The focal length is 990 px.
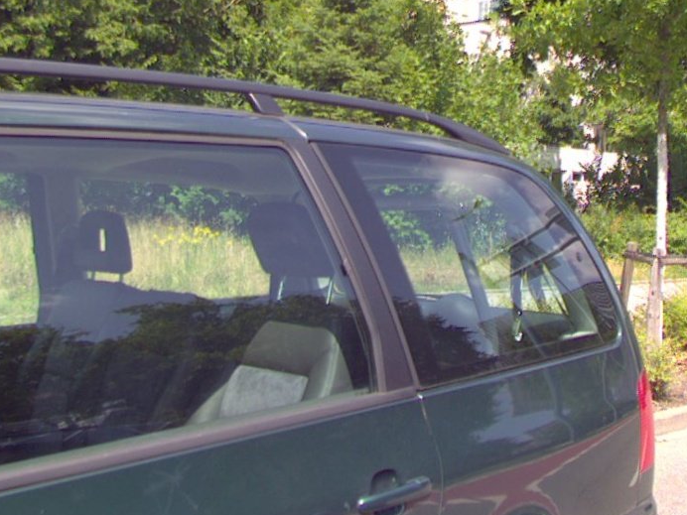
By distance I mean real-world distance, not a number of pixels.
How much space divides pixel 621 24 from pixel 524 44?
2.81ft

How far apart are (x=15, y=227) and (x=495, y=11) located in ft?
25.8

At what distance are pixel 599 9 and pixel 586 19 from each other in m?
0.13

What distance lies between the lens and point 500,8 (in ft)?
29.9

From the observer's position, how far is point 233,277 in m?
2.27

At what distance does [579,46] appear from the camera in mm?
8911

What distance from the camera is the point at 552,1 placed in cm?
855

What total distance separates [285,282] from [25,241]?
2.15 m

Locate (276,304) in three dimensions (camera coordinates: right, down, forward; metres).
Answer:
(-0.25, 0.16, 3.60)

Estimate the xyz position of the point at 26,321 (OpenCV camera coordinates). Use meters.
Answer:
(-1.03, 0.20, 3.17)

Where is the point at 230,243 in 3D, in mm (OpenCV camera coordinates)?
(-219, -27, 1903)

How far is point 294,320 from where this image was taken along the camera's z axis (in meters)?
3.70

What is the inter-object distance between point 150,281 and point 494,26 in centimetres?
697

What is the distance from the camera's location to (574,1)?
8743mm

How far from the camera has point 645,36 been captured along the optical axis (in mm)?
8735

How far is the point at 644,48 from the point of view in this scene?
881 cm

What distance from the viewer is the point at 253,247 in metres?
2.07

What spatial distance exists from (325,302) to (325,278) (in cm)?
12
